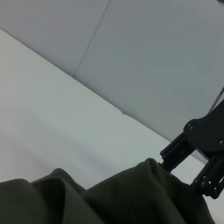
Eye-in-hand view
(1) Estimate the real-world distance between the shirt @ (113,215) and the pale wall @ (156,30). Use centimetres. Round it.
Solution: about 67 centimetres
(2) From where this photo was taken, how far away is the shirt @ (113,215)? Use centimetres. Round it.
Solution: about 34 centimetres
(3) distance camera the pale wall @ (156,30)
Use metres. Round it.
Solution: about 0.94 metres
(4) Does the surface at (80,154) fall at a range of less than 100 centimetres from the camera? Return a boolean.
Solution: true
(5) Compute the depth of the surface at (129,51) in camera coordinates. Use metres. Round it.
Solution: about 0.98 metres
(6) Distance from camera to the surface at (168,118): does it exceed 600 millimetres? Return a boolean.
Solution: true
